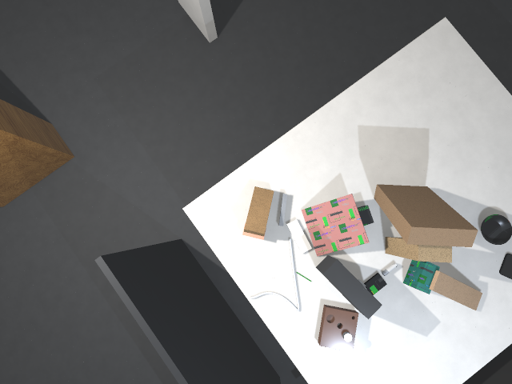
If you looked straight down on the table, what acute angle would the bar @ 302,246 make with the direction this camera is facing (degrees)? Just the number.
26
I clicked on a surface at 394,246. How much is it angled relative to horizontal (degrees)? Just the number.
90
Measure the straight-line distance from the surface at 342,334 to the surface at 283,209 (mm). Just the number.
405
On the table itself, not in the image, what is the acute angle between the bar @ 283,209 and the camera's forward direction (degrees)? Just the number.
9
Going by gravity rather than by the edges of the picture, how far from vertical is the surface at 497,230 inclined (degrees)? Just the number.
89
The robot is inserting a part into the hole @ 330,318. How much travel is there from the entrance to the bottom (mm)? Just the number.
9
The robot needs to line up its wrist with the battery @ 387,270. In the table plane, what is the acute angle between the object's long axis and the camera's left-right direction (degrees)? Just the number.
37
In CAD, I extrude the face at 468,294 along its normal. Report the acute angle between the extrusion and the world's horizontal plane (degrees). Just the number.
65
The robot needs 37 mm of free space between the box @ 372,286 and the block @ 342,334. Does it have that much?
yes
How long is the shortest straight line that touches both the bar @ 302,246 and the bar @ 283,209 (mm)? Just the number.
10
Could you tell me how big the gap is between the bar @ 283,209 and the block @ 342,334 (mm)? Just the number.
267
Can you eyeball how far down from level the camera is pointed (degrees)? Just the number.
85
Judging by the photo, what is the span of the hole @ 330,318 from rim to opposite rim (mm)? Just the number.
24
